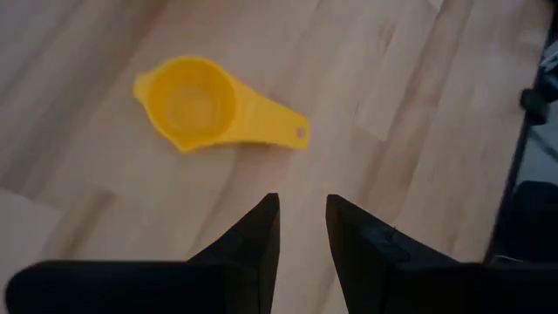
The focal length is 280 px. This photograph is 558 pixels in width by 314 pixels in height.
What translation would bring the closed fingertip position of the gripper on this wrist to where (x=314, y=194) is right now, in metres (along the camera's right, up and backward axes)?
(0.022, -0.015, -0.160)

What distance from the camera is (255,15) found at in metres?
0.259

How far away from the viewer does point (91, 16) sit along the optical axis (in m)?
0.213

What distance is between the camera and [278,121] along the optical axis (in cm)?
23.0

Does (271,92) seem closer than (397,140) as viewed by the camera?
Yes

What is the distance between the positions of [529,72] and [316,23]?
34.7 cm

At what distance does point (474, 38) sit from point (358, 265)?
16.41 inches

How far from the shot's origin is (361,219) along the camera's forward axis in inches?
3.20

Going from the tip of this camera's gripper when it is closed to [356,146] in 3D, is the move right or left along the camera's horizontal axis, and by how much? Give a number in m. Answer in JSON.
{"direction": "right", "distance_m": 0.067}

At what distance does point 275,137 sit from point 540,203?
0.402 meters

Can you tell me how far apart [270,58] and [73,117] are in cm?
16.6

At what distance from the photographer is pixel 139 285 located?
0.115ft

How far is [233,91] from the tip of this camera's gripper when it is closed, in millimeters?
135

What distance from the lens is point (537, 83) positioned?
0.409m

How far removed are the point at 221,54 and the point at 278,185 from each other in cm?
12.6

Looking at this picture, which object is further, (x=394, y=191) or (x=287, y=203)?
(x=394, y=191)

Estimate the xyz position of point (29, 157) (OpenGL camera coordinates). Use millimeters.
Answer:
(-175, 1, -194)

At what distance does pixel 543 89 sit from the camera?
1.346 ft

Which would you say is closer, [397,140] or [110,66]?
[110,66]

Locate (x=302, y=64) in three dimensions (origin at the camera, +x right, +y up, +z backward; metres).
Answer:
(0.021, 0.093, -0.274)

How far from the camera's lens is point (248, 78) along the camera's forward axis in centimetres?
25.3

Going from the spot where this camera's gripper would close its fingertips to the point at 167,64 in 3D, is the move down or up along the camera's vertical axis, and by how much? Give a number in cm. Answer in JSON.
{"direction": "up", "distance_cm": 8.6}

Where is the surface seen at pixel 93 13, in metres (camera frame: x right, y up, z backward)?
(-0.143, 0.111, -0.213)

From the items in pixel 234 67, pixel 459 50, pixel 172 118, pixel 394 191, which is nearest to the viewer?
pixel 172 118

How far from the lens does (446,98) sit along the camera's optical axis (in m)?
0.341

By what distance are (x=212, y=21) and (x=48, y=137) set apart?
15.6cm

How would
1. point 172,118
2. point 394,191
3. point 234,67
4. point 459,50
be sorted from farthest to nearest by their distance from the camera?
point 459,50 > point 394,191 > point 234,67 > point 172,118
